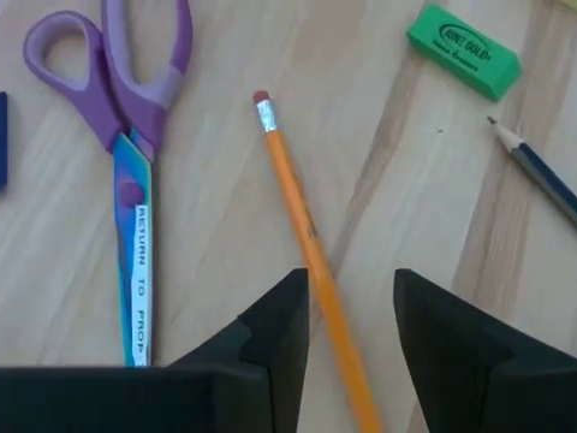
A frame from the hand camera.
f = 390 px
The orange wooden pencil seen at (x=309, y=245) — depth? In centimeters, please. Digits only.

14.8

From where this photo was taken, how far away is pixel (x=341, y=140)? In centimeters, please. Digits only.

16.0

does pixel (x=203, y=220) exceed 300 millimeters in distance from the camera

no

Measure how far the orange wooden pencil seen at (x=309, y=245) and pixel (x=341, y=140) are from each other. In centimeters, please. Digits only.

4.7

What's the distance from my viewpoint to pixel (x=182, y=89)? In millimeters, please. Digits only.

174

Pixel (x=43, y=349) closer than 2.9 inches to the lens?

no

